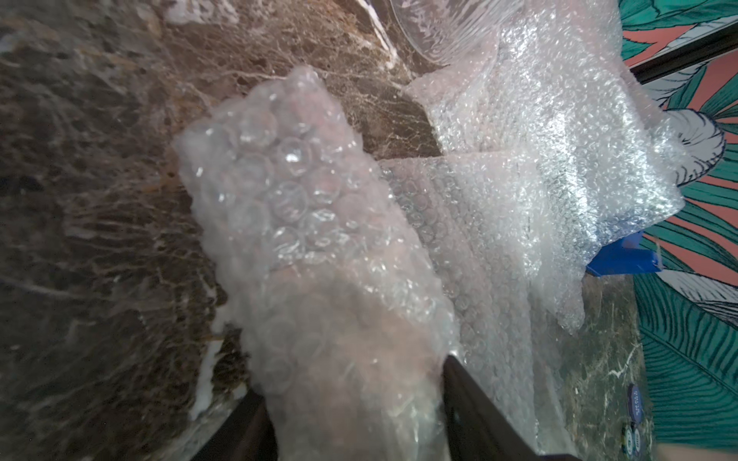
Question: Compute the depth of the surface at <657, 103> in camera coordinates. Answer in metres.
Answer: I'd estimate 0.525 m.

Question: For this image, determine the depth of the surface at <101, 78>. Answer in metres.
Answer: It's about 0.093 m away.

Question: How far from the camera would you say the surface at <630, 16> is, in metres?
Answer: 0.434 m, roughly.

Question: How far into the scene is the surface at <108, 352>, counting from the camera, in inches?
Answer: Close to 3.4 in.

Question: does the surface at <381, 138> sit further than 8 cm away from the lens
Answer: Yep

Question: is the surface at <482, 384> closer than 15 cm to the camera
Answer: Nope

